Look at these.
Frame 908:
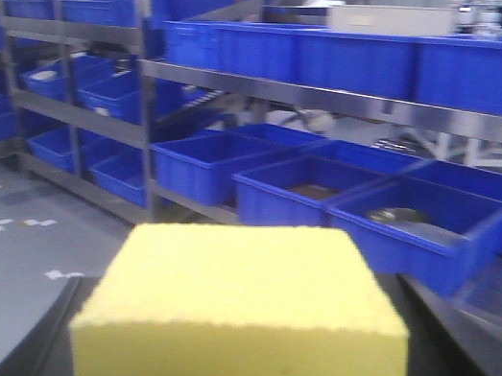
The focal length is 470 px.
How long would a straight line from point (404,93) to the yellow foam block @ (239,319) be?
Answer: 129 centimeters
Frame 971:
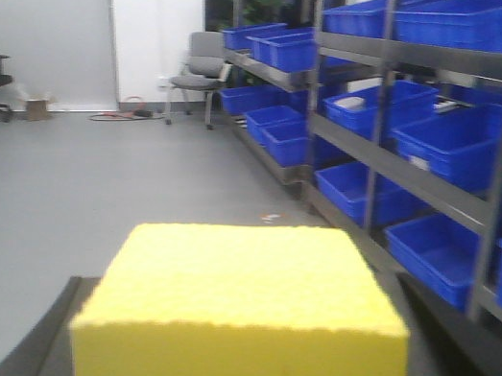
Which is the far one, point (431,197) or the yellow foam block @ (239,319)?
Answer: point (431,197)
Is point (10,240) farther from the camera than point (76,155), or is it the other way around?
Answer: point (76,155)
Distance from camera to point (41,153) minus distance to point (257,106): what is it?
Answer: -61 centimeters
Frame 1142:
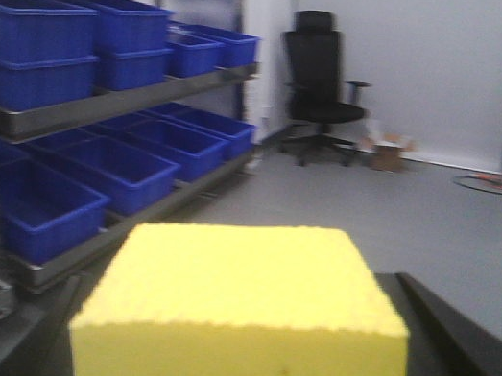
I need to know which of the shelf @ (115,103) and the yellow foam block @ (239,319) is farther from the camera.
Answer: the shelf
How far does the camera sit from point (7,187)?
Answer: 197 centimeters
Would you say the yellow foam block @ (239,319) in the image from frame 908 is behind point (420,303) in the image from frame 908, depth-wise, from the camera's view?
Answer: no
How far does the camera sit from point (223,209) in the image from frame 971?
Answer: 273 centimeters
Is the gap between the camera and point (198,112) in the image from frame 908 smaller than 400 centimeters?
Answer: yes
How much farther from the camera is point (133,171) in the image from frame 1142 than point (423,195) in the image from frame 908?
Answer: 74 centimeters
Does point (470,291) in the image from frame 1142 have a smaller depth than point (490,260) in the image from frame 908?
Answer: no
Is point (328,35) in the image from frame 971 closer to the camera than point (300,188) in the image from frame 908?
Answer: no
